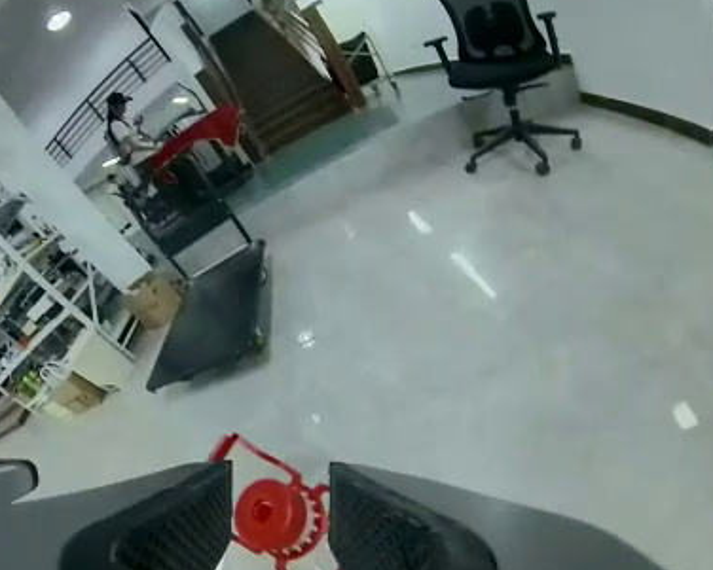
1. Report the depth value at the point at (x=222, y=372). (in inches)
45.0in, roughly.
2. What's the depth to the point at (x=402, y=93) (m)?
2.811m.
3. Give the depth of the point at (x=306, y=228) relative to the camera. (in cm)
Roughly 189.2cm from the viewpoint.
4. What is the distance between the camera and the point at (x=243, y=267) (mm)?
About 1428mm.
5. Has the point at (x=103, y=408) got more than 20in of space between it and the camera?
Yes
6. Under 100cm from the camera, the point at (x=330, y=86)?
No
